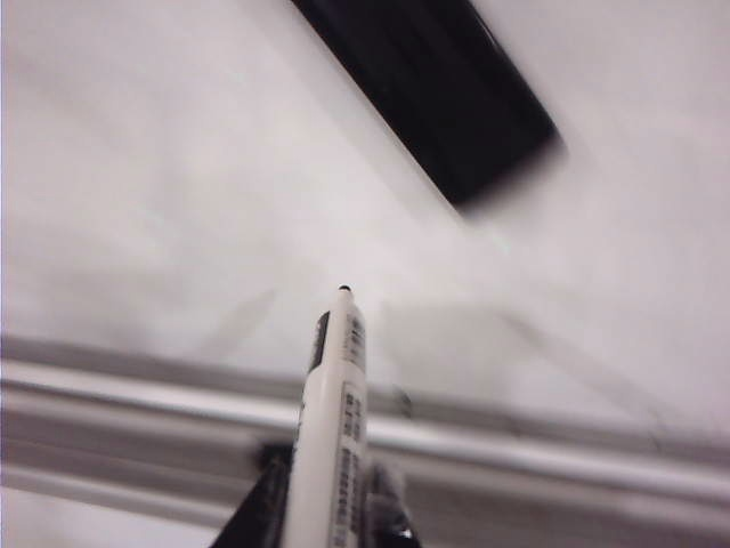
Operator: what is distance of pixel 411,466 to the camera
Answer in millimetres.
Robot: 298 mm
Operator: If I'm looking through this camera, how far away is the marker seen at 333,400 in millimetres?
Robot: 109 mm
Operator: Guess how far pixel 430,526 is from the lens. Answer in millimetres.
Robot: 266 mm
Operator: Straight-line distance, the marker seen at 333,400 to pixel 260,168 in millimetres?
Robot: 169 mm
